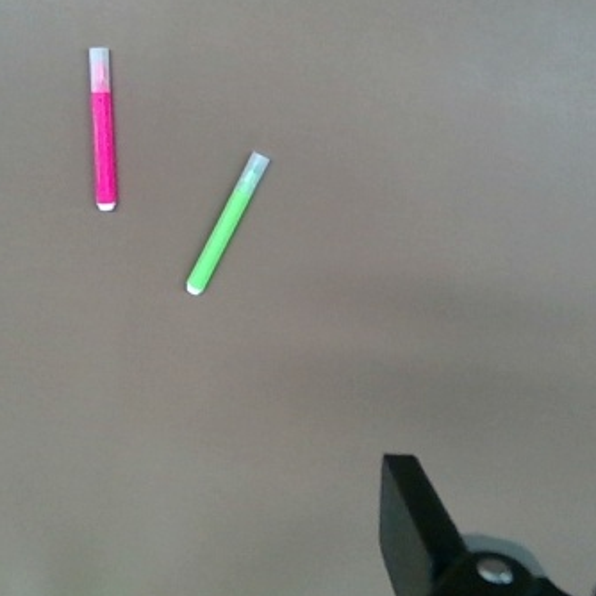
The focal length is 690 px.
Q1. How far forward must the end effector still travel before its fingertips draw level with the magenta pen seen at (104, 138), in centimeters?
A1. 41.8 centimeters from the fingertips.

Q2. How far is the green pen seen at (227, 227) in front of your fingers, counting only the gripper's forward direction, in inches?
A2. About 16.8 inches, forward only.

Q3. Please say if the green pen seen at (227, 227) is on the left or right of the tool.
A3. I'd say right.

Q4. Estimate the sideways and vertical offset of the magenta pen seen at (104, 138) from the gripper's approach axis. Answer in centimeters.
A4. Go 8.9 centimeters left and 8.0 centimeters up.

